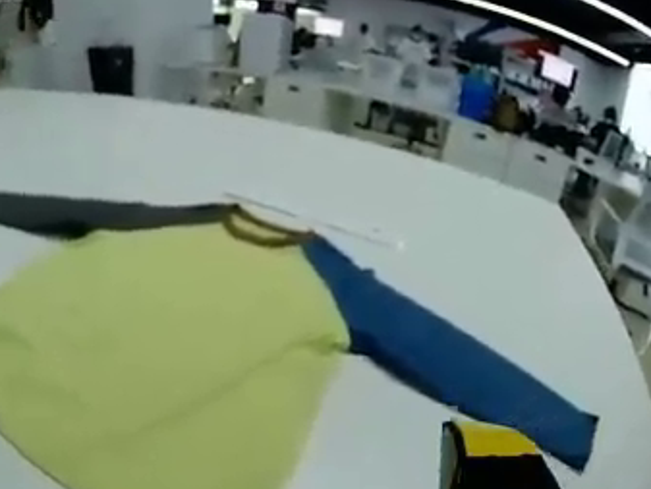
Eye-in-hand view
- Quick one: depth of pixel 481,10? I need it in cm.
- 602.9 cm.
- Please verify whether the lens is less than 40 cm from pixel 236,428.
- Yes.
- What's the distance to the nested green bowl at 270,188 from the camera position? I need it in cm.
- The camera can't see the nested green bowl from here.
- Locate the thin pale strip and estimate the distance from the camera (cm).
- 337,227, 63.2 cm
